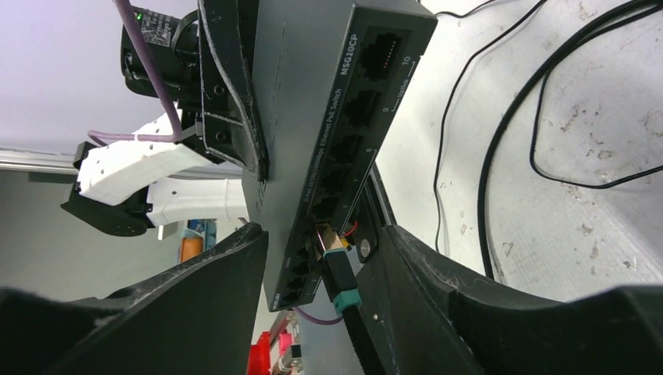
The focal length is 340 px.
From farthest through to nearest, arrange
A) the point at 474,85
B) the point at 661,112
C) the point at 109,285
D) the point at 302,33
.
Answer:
the point at 109,285 > the point at 474,85 > the point at 661,112 > the point at 302,33

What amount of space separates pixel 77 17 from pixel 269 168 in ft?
2.038

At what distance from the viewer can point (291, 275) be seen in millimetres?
161

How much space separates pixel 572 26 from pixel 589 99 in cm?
6.6

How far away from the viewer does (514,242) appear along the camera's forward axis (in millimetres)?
305

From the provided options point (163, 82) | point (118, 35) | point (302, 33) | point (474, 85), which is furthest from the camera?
point (118, 35)

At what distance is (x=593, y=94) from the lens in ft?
0.824

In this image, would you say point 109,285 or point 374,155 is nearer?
point 374,155

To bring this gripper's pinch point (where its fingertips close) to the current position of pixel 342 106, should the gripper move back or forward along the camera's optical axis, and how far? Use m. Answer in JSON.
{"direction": "back", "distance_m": 0.052}

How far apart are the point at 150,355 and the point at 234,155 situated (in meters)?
0.158

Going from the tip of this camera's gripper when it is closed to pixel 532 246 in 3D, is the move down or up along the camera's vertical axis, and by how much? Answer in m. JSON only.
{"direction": "down", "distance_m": 0.033}

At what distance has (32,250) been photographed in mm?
2426

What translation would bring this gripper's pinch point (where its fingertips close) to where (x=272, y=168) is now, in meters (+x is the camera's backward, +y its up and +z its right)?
(-0.008, 0.027, -0.023)

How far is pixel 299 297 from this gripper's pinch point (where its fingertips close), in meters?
0.053

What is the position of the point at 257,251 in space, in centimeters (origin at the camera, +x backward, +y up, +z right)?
(-13.3, -2.5, -2.8)

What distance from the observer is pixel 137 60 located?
262 millimetres

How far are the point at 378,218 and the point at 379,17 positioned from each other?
1.489 ft

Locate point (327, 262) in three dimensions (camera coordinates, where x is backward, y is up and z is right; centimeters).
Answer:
(-12.4, -2.7, -0.1)

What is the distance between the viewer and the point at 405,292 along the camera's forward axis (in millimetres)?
104

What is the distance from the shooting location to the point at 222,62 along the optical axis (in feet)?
0.610

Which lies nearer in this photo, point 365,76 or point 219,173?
point 365,76

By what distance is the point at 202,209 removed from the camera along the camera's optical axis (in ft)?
1.677

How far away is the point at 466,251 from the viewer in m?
0.359

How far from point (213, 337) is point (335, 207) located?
63 mm

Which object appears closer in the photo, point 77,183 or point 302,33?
point 302,33

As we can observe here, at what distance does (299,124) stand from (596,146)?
0.798ft

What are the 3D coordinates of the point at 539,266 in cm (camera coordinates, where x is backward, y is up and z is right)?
(-28.0, -6.6, 17.5)
